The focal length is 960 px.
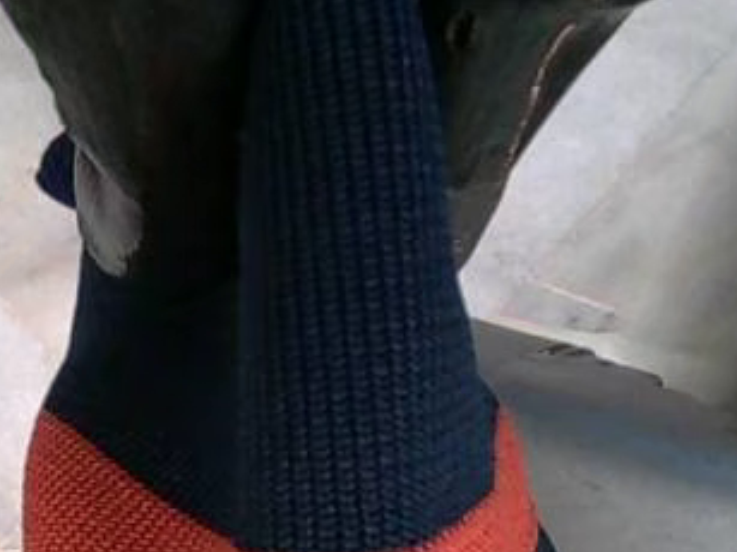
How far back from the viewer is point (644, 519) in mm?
302

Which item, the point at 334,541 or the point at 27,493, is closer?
the point at 334,541

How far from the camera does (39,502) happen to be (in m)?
0.083

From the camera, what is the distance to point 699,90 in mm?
955

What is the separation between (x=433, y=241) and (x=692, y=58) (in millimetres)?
949

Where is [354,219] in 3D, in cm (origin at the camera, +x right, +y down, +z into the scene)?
(-0.1, -0.3, 5.7)

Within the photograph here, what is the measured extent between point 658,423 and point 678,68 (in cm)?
69.2

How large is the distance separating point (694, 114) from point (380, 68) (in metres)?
0.966

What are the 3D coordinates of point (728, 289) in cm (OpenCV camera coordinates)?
(37.3, 1.7, 106.6)

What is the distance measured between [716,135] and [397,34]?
986mm

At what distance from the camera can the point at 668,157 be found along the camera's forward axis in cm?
97.5

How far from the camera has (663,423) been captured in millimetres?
320

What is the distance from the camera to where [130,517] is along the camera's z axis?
0.239 feet

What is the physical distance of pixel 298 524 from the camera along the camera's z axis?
0.059m

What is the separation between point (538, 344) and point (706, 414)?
66mm

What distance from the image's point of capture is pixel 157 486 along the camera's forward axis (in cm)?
7.2

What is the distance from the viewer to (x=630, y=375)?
1.141ft

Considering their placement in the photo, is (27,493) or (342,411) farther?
(27,493)

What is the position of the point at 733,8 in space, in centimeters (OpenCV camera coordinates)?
(32.6, -24.1, 93.8)
